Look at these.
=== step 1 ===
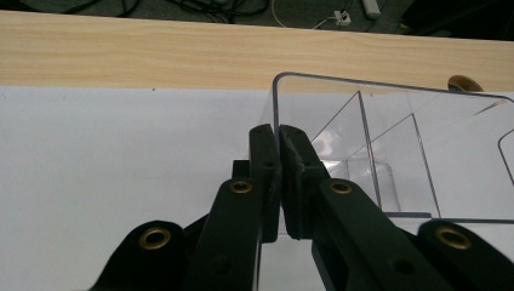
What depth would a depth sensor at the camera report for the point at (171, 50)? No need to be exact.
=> 262 mm
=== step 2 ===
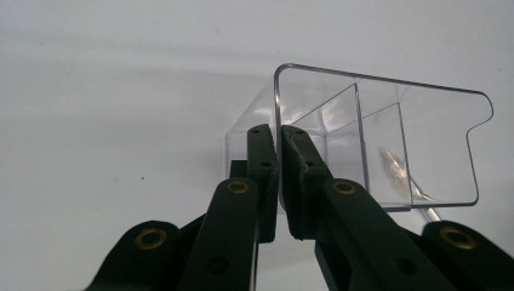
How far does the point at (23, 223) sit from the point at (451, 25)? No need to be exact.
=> 442 mm
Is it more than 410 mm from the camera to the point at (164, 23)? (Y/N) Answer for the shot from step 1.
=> N
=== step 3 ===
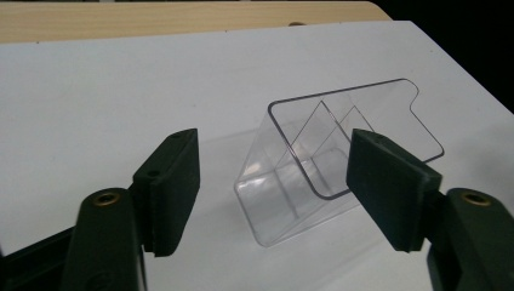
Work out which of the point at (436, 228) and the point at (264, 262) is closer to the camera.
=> the point at (436, 228)
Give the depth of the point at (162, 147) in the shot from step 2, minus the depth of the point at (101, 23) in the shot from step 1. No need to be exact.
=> -74 mm
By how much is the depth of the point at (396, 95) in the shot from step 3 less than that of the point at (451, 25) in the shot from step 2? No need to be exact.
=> 106 mm
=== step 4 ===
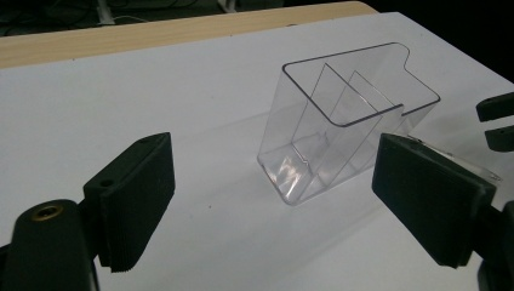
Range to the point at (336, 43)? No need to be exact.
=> 416 mm
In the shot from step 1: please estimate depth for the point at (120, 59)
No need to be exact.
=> 248 mm
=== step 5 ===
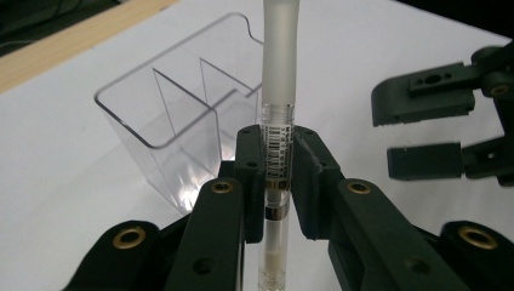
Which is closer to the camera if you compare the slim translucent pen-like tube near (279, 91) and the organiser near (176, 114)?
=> the slim translucent pen-like tube
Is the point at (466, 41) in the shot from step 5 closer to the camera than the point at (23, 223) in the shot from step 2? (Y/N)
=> N
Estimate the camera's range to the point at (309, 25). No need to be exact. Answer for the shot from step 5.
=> 394 mm
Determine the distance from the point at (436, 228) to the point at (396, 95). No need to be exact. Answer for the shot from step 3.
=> 157 mm
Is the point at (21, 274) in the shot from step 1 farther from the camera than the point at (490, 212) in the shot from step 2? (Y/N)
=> N
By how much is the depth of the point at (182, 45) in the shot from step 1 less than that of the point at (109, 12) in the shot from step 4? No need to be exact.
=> 1214 mm
